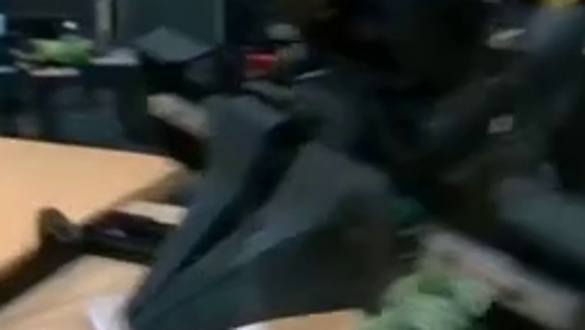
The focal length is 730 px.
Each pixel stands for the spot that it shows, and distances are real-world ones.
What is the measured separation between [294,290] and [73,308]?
43.4 cm

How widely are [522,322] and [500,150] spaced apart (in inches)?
1.95

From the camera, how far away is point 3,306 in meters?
0.596

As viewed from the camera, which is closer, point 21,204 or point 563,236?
point 563,236

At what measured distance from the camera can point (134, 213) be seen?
0.853 meters

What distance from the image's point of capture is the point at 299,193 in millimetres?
218

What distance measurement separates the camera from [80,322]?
0.580 metres

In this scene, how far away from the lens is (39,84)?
2.380 m

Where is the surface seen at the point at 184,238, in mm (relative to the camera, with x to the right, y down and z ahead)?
(-33, 22, 218)

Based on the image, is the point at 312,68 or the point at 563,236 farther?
the point at 312,68

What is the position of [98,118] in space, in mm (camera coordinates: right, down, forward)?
(-671, -164, 2487)

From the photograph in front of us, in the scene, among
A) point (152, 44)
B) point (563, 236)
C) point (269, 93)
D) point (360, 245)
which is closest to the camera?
point (563, 236)

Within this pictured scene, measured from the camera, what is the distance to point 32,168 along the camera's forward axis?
3.509 ft

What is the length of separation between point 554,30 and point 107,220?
0.623 m

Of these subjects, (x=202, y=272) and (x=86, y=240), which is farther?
(x=86, y=240)

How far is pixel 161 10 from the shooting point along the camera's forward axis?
108.59 inches

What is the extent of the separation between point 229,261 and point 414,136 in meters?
0.064

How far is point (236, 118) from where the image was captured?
0.236 m

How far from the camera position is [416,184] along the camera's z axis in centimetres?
22.6

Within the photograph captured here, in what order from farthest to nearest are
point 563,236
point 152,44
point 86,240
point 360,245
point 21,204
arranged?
point 21,204 > point 86,240 > point 152,44 > point 360,245 > point 563,236

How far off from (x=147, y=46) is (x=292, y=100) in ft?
0.226

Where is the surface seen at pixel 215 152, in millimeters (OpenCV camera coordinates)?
(-25, -4, 236)

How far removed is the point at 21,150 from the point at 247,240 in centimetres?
106.4
